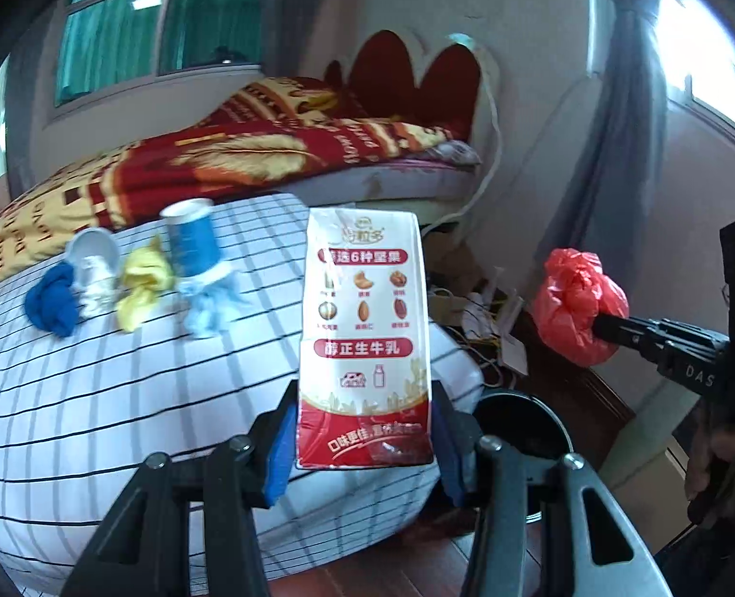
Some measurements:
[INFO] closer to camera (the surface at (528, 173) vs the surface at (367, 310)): The surface at (367, 310).
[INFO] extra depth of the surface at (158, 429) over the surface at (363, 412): 5.1 cm.
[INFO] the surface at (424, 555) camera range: 39.4 cm.
